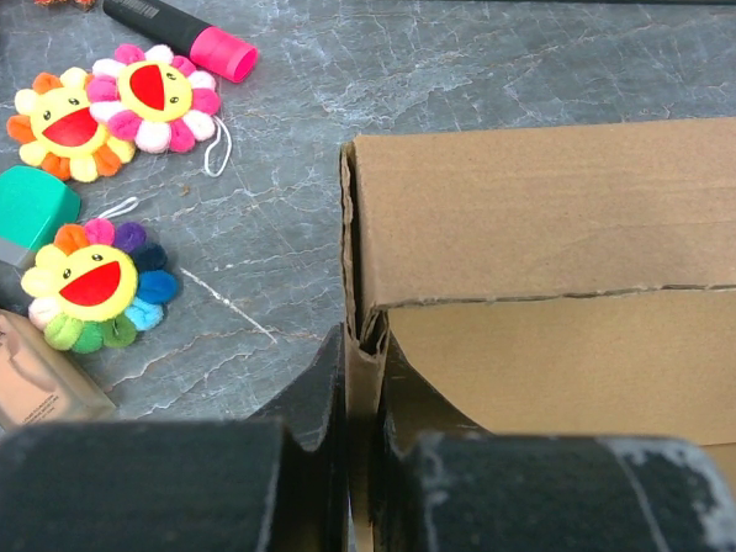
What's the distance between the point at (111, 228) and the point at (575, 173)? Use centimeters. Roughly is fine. 23 cm
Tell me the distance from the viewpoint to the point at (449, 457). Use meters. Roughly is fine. 0.03 m
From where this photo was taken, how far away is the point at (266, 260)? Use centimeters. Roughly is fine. 27 cm
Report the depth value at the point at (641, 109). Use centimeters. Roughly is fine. 31 cm
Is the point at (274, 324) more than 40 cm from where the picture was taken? no
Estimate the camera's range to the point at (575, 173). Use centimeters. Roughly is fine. 10 cm
